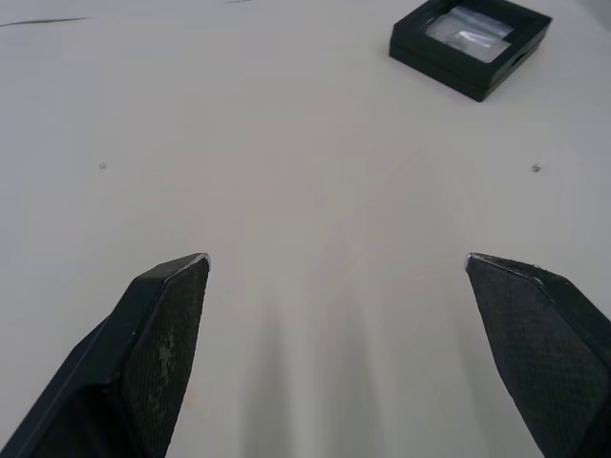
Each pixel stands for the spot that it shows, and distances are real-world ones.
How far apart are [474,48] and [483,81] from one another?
38 mm

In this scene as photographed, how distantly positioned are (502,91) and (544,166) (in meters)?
0.059

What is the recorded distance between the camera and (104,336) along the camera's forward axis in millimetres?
61

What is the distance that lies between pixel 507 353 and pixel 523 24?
231 mm

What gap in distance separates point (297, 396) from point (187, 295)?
3.07 inches

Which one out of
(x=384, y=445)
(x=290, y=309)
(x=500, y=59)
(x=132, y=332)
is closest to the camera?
(x=132, y=332)

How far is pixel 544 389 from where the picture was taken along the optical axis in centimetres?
6.9

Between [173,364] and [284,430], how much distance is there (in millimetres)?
79

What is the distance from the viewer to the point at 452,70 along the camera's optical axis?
0.709ft

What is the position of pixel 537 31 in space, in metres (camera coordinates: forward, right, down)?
(0.220, 0.137, -0.116)

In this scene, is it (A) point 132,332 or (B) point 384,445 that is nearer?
(A) point 132,332

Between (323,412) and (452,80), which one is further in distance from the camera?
(452,80)

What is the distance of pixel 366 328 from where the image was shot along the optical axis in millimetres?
151

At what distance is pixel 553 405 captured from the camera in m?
0.066

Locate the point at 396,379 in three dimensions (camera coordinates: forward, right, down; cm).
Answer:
(13.9, 3.4, 5.6)

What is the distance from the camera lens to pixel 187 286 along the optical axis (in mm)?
84

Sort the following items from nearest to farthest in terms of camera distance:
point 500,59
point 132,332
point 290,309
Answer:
point 132,332 → point 290,309 → point 500,59

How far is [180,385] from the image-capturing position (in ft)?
0.254

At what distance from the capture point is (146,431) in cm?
6.2

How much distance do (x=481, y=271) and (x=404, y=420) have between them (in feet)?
0.229

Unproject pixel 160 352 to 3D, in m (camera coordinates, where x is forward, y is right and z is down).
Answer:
(0.068, -0.026, 0.022)

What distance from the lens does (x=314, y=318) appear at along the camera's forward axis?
156 mm

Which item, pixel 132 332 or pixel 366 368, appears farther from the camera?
pixel 366 368
